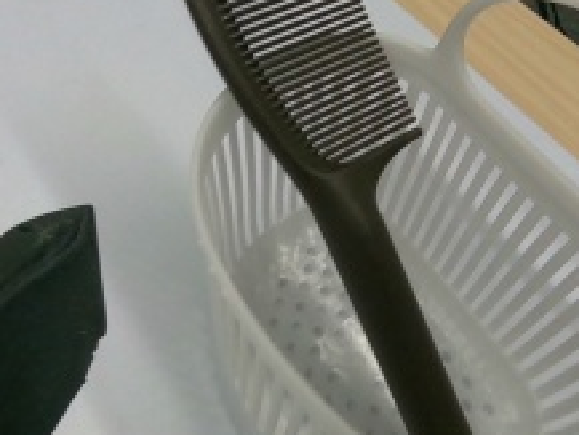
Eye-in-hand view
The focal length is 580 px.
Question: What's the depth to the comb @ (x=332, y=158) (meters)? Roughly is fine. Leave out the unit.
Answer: 0.16

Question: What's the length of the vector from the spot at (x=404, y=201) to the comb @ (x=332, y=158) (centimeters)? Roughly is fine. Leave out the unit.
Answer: 7

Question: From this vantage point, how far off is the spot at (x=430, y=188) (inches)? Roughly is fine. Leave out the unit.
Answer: 8

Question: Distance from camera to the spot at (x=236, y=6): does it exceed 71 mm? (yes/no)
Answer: Yes

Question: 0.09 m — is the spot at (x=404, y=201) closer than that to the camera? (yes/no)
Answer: No

